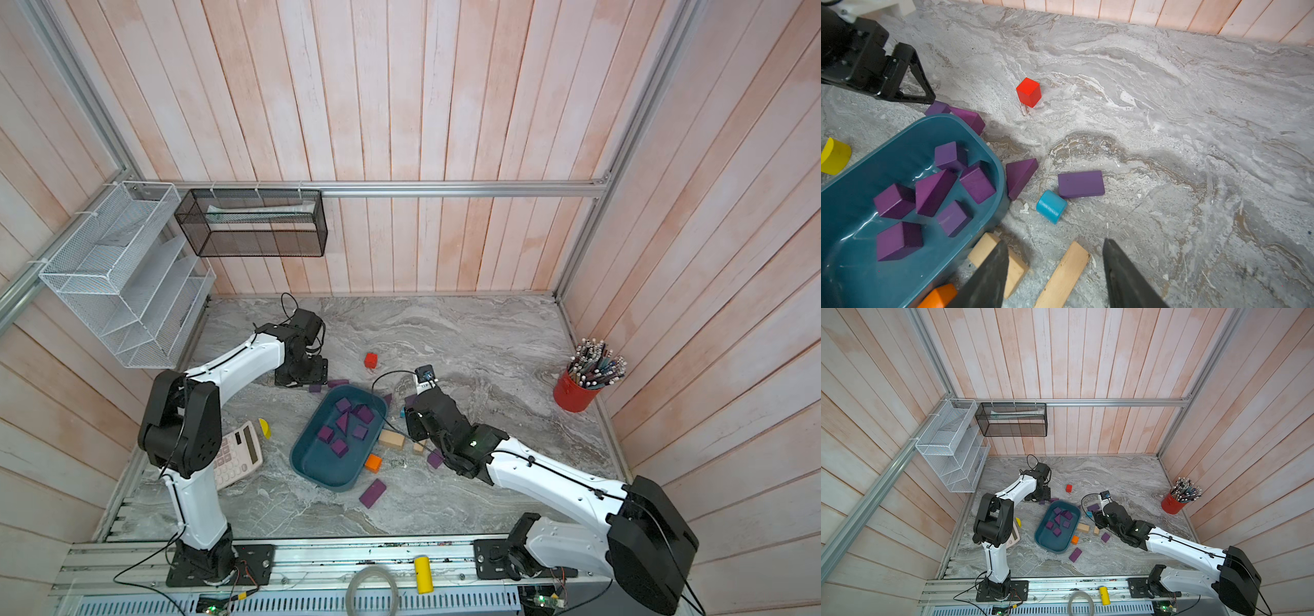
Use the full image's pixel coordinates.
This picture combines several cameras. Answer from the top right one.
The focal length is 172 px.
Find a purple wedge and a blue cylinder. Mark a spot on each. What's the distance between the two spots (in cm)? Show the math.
Purple wedge: at (1019, 175), depth ≈ 22.7 cm
Blue cylinder: at (1050, 207), depth ≈ 20.7 cm
Difference across the image ≈ 5.4 cm
Depth difference = 22.7 - 20.7 = 2.0 cm
Straight-line distance = √(difference across the image² + depth difference²) = √(5.4² + 2.0²) = 5.8 cm
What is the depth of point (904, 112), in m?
0.329
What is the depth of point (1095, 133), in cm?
28.1
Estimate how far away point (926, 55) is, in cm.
40.2
